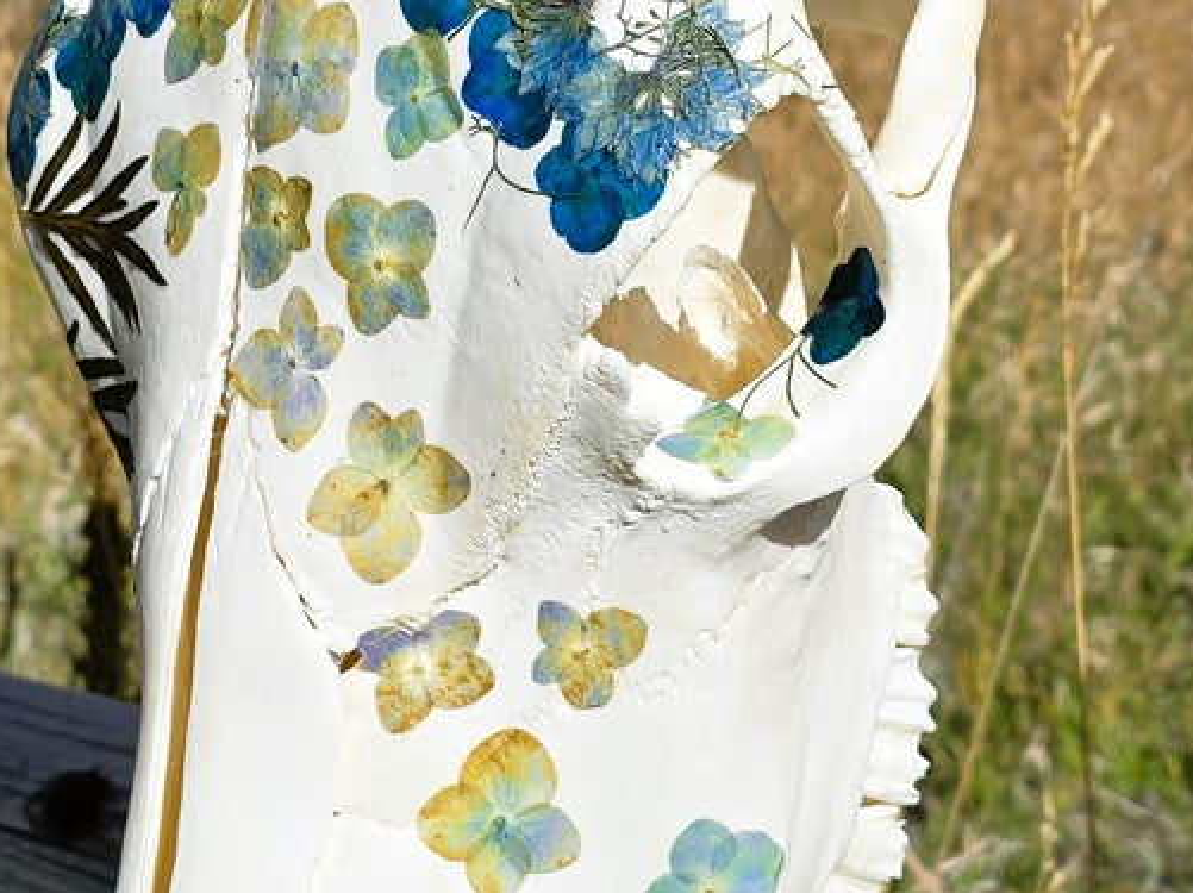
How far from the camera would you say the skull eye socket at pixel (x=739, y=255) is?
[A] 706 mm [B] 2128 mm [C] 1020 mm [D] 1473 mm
A
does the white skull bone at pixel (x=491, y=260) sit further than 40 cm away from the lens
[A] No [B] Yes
B
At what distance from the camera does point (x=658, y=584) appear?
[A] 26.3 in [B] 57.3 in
A
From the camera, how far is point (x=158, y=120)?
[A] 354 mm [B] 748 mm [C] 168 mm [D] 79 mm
B
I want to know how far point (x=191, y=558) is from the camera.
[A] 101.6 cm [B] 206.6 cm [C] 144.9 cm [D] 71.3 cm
D
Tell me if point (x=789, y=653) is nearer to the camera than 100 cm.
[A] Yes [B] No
A
